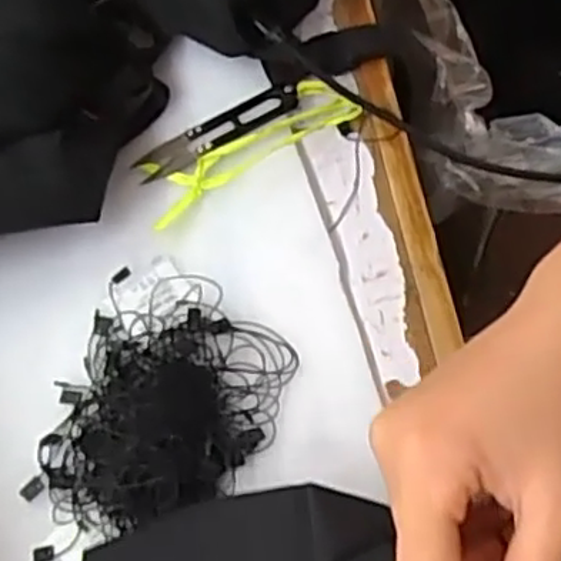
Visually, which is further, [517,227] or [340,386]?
[517,227]

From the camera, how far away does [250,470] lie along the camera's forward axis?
0.405 meters

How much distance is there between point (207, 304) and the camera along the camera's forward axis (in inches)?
17.40

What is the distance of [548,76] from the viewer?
3.674 ft

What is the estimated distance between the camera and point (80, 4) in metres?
0.499

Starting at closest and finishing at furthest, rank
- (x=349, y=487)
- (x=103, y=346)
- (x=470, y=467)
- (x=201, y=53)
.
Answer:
1. (x=470, y=467)
2. (x=349, y=487)
3. (x=103, y=346)
4. (x=201, y=53)

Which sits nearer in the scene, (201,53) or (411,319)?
(411,319)

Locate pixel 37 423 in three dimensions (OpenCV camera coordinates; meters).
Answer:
(-0.119, 0.070, 0.432)

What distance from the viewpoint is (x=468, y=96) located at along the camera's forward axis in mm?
694

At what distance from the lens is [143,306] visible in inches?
17.59

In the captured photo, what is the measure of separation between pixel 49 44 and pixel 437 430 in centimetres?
31.8

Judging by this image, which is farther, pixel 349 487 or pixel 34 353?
pixel 34 353

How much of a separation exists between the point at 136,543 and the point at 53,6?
0.956 ft

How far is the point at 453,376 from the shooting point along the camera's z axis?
0.277 meters

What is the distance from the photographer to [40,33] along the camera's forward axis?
0.454 m

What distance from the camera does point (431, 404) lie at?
0.862ft

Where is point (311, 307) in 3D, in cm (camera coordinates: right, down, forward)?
(1.7, 1.4, 44.0)

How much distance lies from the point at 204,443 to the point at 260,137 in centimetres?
18.0

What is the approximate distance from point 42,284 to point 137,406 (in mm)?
103

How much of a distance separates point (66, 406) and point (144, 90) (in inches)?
7.36

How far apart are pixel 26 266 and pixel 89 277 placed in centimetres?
3.8

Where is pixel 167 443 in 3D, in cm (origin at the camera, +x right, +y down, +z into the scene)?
(-5.2, 7.6, 39.9)

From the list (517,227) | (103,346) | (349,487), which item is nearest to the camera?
(349,487)
